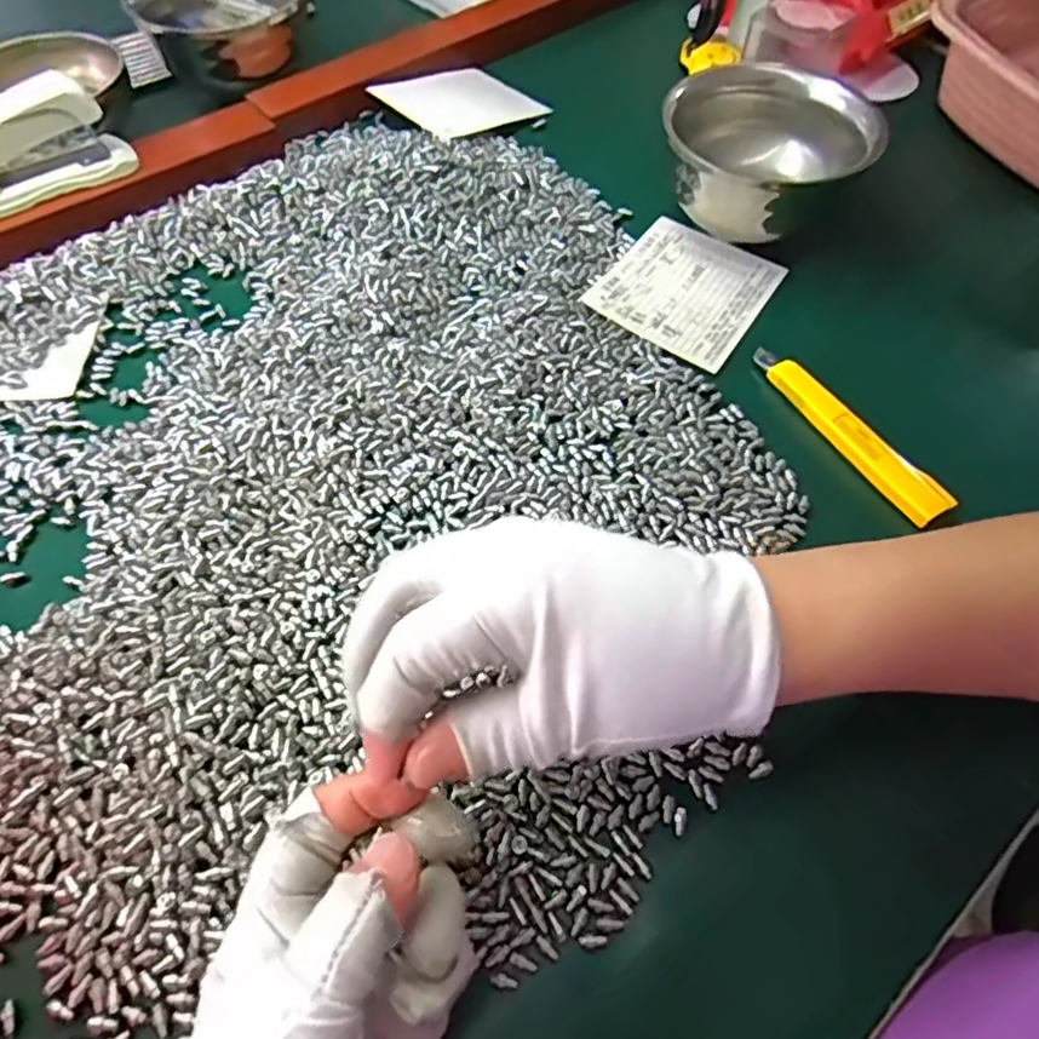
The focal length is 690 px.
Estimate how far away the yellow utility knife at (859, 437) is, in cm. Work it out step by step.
Opposite edges: (759, 348), (940, 517)
True span parallel to the image plane ≈ 12.8 cm
Apparent span = √((940 - 759)² + (517 - 348)²) = 248 px
Depth = focal length · true span / apparent span = 690 · 12.8 / 248 = 35.6 cm
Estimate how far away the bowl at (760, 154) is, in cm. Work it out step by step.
Opposite edges: (667, 141), (888, 141)
True span parallel to the image plane ≈ 13.7 cm
Apparent span = 888 - 667 = 221 px
Depth = focal length · true span / apparent span = 690 · 13.7 / 221 = 42.8 cm
